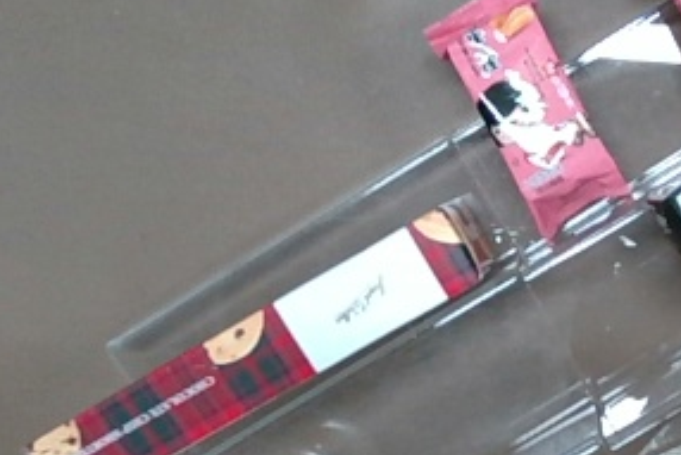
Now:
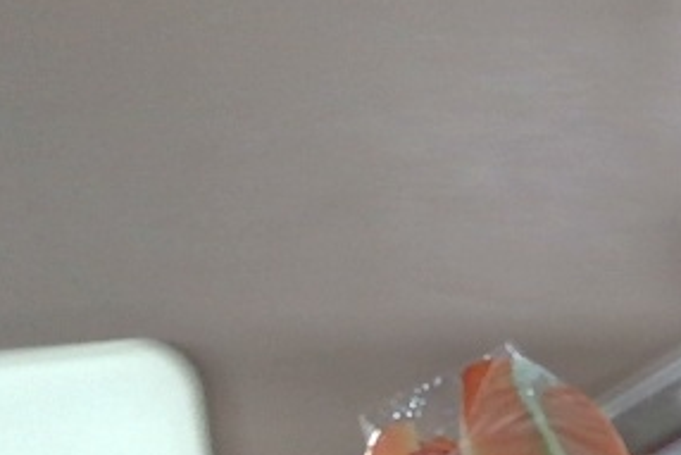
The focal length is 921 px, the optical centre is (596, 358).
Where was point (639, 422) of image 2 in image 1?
[321, 248]
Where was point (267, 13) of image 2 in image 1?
out of view
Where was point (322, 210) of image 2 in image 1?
[15, 41]
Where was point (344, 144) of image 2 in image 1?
out of view
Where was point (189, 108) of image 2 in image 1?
out of view
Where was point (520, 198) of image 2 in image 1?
[204, 31]
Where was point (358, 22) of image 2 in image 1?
out of view
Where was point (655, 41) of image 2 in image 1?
out of view
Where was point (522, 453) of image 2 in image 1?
out of view
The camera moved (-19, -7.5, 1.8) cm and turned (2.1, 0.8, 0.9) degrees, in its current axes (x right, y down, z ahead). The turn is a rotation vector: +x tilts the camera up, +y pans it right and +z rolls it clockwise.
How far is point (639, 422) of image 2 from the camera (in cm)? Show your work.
Same point in image 1: (321, 248)
Lens distortion: small
Without the rotation = (321, 248) rotated by (-2.1, -0.8, -0.9) degrees = (307, 286)
Disparity in x = 307 - 639 = -332 px
Pixels from centre = 307 - 596 = -289 px
Depth = (focal length * move right - pixels from centre * move ahead) / disparity = (921 * (-19) - (-289) * 1.8) / (-332) = (-17499 - (-520.2)) / (-332) = -16978.8 / (-332) = 51.1 cm
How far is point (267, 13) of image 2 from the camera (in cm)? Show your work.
Same point in image 1: out of view, so can't triangulate
Depth by eye ~ 48.5 cm
